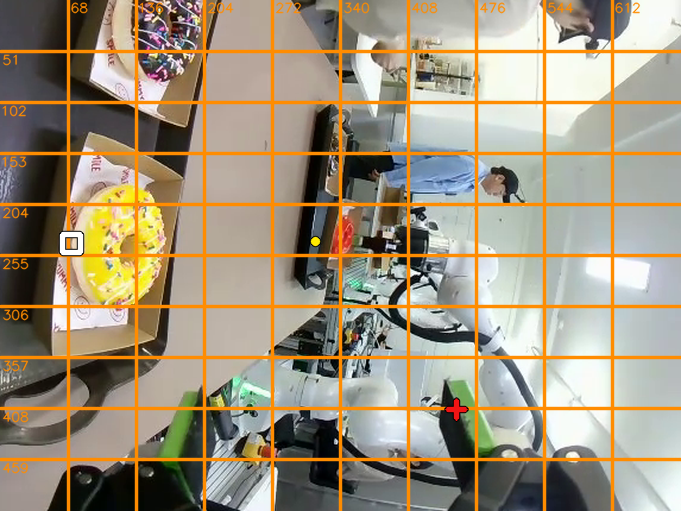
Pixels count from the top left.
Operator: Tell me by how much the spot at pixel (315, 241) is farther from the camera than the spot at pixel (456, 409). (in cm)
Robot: 79.1 centimetres
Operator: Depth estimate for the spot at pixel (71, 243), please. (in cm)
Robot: 26.1 centimetres
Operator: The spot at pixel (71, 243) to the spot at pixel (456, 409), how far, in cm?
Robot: 27.0 centimetres
